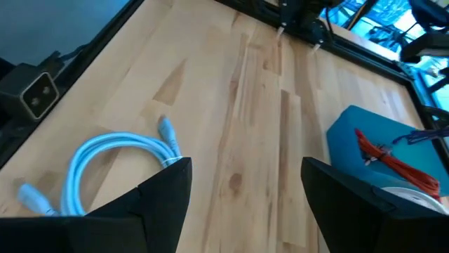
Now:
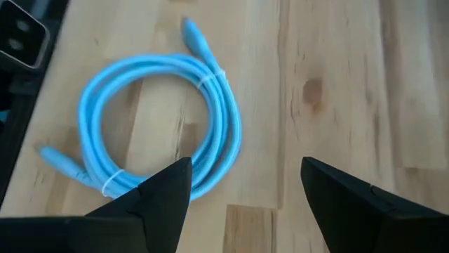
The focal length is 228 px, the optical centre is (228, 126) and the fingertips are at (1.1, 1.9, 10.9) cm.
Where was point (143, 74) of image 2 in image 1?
[126, 145]
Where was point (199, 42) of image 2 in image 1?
[170, 133]
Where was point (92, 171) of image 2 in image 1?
[65, 208]
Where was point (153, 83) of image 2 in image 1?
[129, 153]
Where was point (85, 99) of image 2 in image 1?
[80, 151]
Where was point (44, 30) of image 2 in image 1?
[56, 94]
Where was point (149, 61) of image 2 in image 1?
[133, 137]
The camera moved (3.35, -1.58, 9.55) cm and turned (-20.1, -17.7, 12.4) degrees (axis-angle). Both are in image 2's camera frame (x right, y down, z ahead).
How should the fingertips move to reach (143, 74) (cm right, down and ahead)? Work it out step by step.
Same point in image 1: (126, 145)
Lens distortion: small
Without the rotation = (126, 145) rotated by (20.1, 17.7, -12.4) degrees = (199, 78)
Disparity in x = 199 - 143 = 56 px
Pixels from centre = 199 - 228 = -29 px
Depth = (focal length * move right - pixels from centre * move ahead) / disparity = (228 * 3.35 - (-29) * 9.55) / 56 = (763.8 - (-276.95)) / 56 = 1040.75 / 56 = 18.6 cm
Right of the camera = (x - centre x) * depth / focal length = (143 - 228) * 18.6 / 228 = -6.9 cm
Down from the camera = (y - centre y) * depth / focal length = (74 - 126) * 18.6 / 228 = -4.2 cm
From the fingertips = (right, down, depth) - fingertips = (-6.9, -4.2, 18.6) - (1.1, 1.9, 10.9) = (-8.0, -6.1, 7.7) cm
Between the fingers? no
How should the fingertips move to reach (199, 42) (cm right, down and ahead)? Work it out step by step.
Same point in image 1: (170, 133)
Lens distortion: small
Without the rotation = (170, 133) rotated by (20.1, 17.7, -12.4) degrees = (235, 56)
Disparity in x = 235 - 199 = 36 px
Pixels from centre = 235 - 228 = 7 px
Depth = (focal length * move right - pixels from centre * move ahead) / disparity = (228 * 3.35 - 7 * 9.55) / 36 = (763.8 - 66.85) / 36 = 696.95 / 36 = 19.4 cm
Right of the camera = (x - centre x) * depth / focal length = (199 - 228) * 19.4 / 228 = -2.5 cm
Down from the camera = (y - centre y) * depth / focal length = (42 - 126) * 19.4 / 228 = -7.1 cm
From the fingertips = (right, down, depth) - fingertips = (-2.5, -7.1, 19.4) - (1.1, 1.9, 10.9) = (-3.6, -9.0, 8.5) cm
Between the fingers? no
